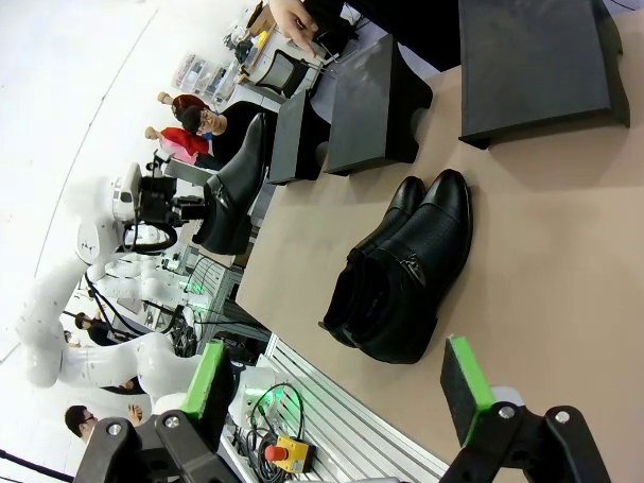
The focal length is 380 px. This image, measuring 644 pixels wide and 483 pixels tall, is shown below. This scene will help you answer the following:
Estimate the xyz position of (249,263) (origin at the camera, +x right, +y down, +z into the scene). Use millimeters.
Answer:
(-231, 71, 1213)

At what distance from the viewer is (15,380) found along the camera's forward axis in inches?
127.13

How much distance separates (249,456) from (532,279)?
0.955 meters

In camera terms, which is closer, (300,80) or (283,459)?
(283,459)

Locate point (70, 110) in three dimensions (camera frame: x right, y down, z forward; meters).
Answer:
(-3.352, -1.749, 4.143)

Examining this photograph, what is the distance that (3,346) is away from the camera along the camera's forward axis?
140.42 inches

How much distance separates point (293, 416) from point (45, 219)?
4.777 metres

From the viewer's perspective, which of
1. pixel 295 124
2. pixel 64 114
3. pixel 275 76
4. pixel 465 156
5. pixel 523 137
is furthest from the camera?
pixel 64 114

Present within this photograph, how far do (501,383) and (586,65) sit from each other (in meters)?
0.346

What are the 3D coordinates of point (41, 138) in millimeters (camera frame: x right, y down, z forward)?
(-3656, -1354, 3941)

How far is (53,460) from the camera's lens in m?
2.782

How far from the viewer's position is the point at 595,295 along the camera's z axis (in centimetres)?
29.7

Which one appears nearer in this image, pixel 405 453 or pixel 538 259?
pixel 538 259

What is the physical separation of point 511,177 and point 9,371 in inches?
202.23

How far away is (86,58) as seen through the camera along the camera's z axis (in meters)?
4.166

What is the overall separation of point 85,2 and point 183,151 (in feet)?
9.316

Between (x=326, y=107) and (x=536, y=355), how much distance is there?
424.4 centimetres

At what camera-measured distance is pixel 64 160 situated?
416.9cm

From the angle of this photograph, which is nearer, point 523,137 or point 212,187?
point 523,137

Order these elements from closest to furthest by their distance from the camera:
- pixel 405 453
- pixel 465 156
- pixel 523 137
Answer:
pixel 523 137 → pixel 465 156 → pixel 405 453

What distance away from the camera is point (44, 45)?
3767mm

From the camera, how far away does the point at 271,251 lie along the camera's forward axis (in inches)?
42.94

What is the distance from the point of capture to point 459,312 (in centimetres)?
44.5
